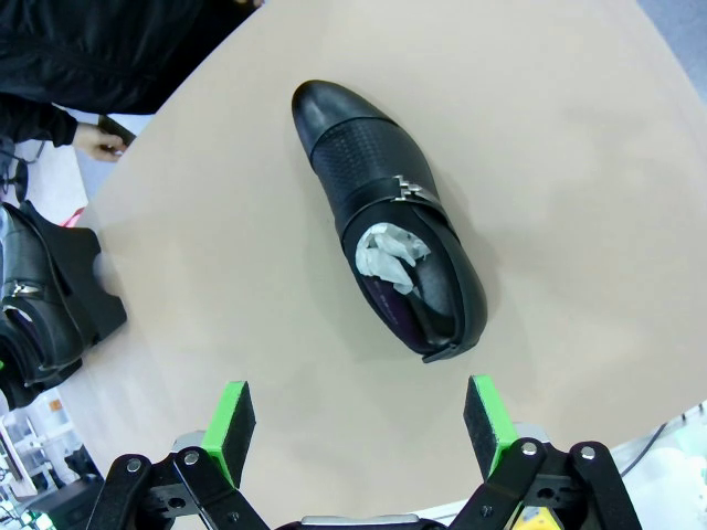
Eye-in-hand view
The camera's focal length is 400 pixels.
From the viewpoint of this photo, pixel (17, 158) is 2.331 m away.
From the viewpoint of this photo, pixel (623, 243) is 0.288 m away.
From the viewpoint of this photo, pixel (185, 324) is 0.497 m away.
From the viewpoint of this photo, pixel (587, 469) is 0.077 m away.
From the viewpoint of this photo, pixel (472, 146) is 0.326 m away.
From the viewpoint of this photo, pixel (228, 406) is 0.119 m away.
